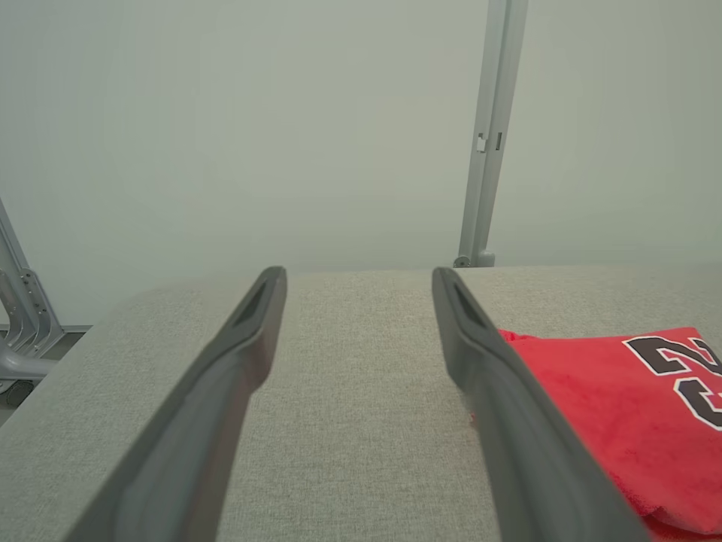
The point at (285,259) appears at a camera distance of 0.811 m.
The range from the camera to the point at (382,384) is 0.322 m.
Seen from the camera, the point at (95,230) lies at a depth of 0.760 m.
In camera coordinates, the point at (256,156) has a depth of 0.707 m.
